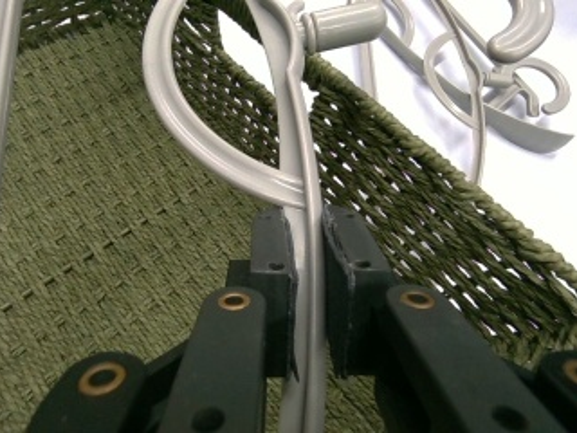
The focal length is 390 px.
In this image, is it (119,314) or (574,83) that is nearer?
(119,314)

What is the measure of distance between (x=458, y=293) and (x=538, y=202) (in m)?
0.188

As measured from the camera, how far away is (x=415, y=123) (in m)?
0.347

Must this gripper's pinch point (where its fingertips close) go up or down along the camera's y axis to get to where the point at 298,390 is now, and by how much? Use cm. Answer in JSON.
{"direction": "down", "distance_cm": 3.0}

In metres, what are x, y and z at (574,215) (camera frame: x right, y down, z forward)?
(0.234, -0.001, 0.335)

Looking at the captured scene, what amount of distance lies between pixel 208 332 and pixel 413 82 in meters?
0.368

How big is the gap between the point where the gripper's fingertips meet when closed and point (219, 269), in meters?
0.137

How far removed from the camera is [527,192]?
0.336 metres

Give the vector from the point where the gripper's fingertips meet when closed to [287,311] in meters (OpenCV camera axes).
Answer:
(-0.003, 0.012, -0.034)

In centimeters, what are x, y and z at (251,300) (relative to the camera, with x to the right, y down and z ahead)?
(-0.7, 1.6, 7.2)

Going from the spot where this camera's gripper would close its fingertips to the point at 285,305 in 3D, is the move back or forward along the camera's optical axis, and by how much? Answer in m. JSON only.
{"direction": "back", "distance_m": 0.035}

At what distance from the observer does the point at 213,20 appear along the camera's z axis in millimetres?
224

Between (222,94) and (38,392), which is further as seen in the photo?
(222,94)

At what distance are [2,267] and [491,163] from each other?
0.368 m

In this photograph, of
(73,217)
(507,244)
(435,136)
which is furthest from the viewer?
(435,136)

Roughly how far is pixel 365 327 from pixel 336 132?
13.3 cm

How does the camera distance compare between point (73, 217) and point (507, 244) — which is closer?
point (507, 244)

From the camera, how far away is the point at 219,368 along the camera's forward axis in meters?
0.056

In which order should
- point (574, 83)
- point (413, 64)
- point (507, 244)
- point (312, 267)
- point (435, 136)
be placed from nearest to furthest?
point (312, 267) < point (507, 244) < point (435, 136) < point (413, 64) < point (574, 83)

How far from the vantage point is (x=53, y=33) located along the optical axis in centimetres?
29.4

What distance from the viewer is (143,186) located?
0.254 meters

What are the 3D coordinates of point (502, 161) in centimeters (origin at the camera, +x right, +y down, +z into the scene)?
(18.3, -4.7, 34.8)

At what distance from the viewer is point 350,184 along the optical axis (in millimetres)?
212

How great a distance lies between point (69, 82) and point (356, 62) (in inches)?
9.73

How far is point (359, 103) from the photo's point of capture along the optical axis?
0.575ft

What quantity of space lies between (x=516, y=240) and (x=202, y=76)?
0.211 metres

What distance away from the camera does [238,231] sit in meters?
0.255
